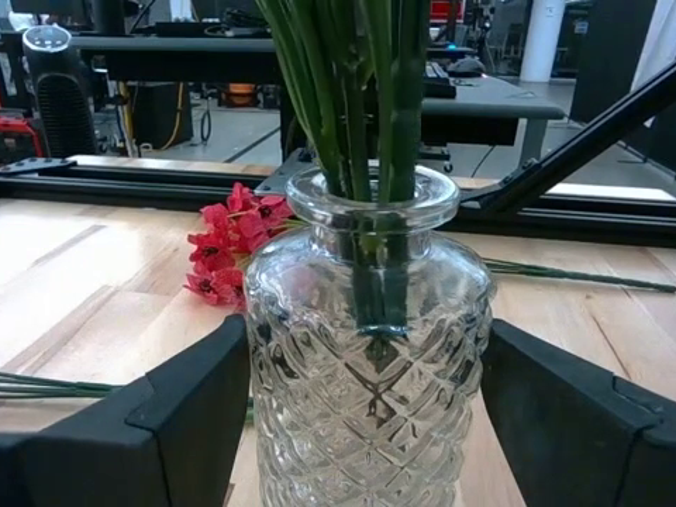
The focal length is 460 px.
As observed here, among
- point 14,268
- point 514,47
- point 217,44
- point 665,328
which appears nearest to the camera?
point 665,328

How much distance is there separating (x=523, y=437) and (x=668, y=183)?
4.063 m

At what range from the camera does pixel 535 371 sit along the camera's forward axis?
8.1 cm

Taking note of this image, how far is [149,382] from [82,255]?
328 millimetres

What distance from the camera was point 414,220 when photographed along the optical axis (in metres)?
0.087

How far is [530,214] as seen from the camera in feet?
1.318

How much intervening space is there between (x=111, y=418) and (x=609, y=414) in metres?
0.068

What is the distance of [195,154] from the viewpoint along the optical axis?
11.465 feet

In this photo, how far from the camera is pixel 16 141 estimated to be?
3201mm

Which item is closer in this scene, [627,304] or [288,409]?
[288,409]

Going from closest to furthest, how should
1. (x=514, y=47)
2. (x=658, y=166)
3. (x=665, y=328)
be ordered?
(x=665, y=328) < (x=658, y=166) < (x=514, y=47)

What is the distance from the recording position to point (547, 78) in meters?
4.699

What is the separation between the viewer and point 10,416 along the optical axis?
0.660 ft

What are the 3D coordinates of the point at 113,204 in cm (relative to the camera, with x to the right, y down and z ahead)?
(-22.6, -4.9, 45.1)

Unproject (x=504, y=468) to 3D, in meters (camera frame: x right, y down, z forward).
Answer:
(0.069, 0.089, 0.188)

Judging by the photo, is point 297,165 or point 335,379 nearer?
point 335,379

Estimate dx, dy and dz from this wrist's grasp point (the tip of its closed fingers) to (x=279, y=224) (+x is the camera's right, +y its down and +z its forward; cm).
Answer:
(-4.9, -4.1, 21.9)

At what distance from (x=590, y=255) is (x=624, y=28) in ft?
15.064

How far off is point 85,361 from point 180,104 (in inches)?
147.60

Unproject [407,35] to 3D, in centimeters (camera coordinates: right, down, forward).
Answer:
(1.2, -3.7, 7.8)

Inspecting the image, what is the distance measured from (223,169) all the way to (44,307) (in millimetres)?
297

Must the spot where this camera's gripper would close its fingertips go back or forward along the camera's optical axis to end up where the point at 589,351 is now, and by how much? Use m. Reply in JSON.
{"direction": "forward", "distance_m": 0.151}

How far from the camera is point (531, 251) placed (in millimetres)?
377

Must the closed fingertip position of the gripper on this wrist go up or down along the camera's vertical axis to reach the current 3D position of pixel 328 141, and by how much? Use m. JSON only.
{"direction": "up", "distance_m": 0.042}

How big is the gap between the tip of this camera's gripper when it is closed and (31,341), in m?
0.232

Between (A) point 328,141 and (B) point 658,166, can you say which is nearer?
(A) point 328,141

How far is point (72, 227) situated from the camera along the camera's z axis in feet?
1.307
